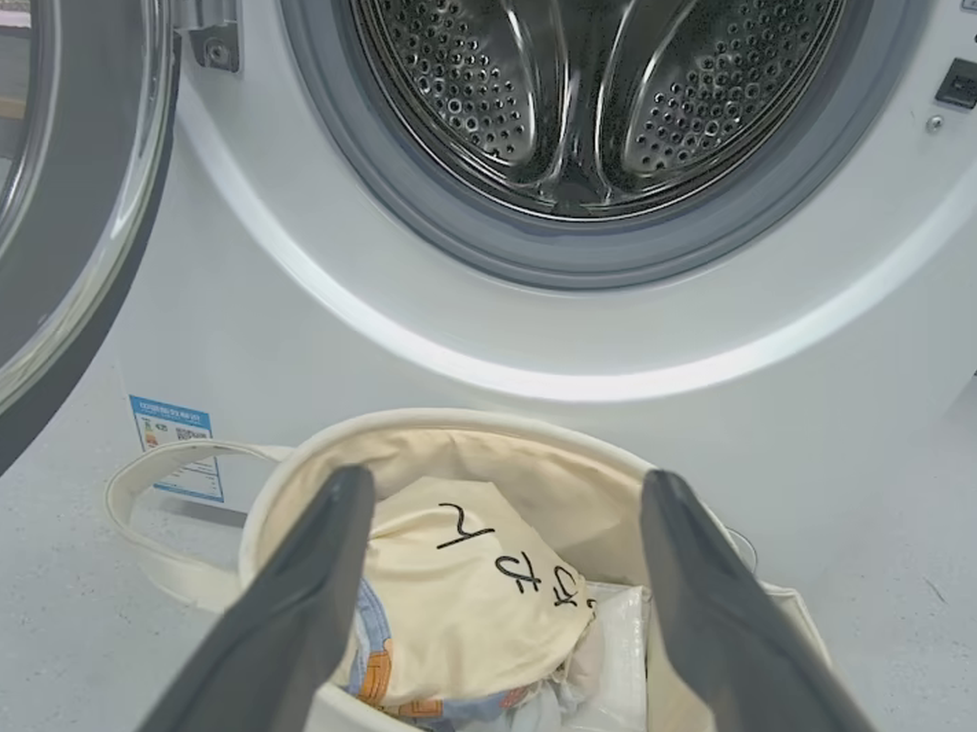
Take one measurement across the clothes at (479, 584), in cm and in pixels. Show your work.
Real size ≈ 12.8 cm
Opposite edges: (452, 701), (501, 493)
Size in pixels = sqrt((501 - 452)^2 + (701 - 493)^2) = 214 px
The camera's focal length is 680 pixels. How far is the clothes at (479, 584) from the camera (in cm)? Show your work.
Depth = focal length * real size / size in pixels = 680 * 12.8 / 214 = 40.7 cm
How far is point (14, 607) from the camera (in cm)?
53.5
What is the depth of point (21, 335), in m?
0.25
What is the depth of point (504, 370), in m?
0.49
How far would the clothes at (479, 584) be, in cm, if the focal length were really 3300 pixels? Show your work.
Depth = focal length * real size / size in pixels = 3300 * 12.8 / 214 = 197.4 cm
